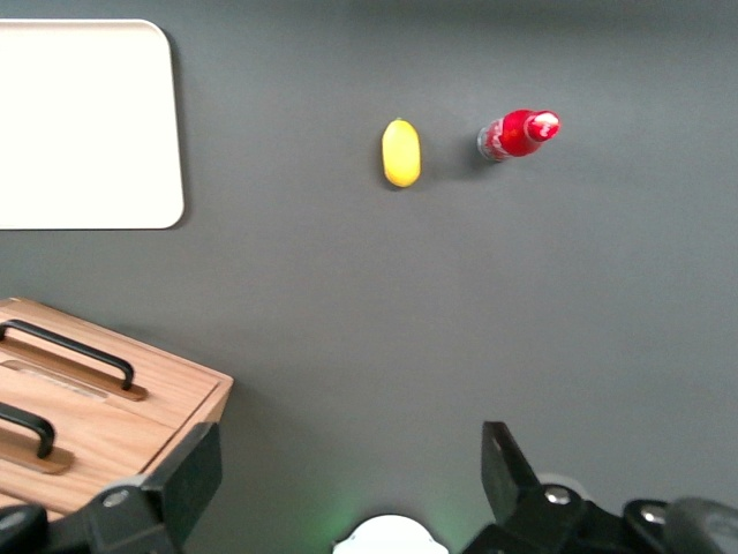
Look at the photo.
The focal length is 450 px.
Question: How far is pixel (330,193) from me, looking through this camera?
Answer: The depth is 60.9 centimetres.

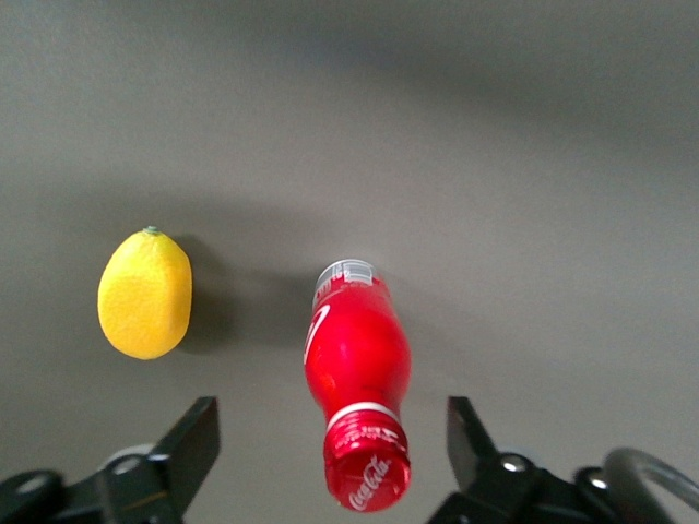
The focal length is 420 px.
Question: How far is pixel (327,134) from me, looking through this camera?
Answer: The depth is 27.3 centimetres.

